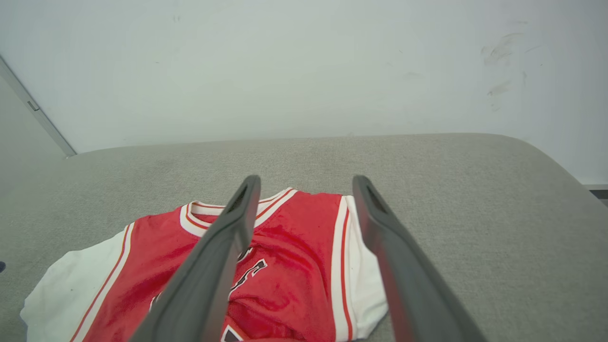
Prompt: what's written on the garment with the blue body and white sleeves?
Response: its body is red, not blue

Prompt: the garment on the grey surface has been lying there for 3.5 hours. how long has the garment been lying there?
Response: it's been lying there for 3.5 hours.

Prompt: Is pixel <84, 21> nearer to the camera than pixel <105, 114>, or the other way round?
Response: Pixel <84, 21>

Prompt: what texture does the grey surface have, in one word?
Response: speckled

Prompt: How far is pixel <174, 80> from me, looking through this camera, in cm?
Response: About 63.5 centimeters

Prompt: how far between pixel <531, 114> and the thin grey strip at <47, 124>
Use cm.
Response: About 151.7 centimeters

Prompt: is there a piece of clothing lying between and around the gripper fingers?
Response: yes, there is

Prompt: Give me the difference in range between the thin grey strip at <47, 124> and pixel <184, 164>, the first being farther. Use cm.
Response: About 33.3 centimeters

